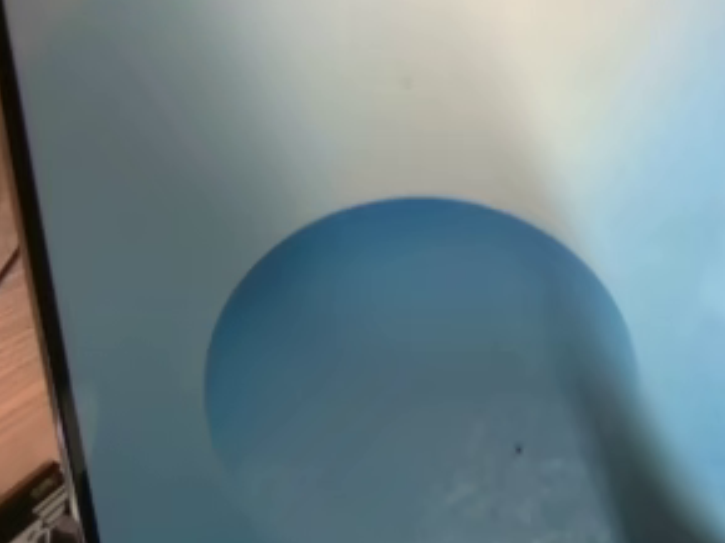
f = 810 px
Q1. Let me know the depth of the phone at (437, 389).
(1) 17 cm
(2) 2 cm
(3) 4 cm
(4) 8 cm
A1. 4

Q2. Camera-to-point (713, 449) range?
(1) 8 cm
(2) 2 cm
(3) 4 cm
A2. 1

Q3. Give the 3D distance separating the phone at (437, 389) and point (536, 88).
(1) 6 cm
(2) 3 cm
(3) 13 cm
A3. 2

